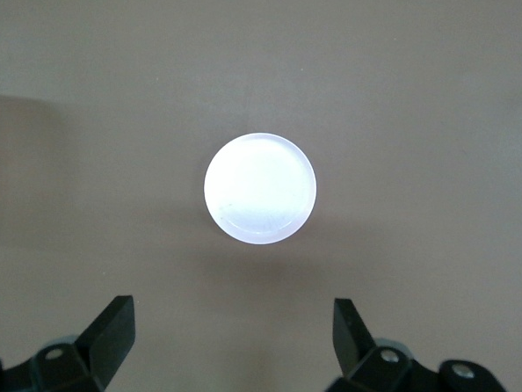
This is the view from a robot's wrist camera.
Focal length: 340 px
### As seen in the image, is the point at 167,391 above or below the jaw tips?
below

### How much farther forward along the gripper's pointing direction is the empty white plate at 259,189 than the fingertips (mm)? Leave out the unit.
411

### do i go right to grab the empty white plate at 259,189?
yes

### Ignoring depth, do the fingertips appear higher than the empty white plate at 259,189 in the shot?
no

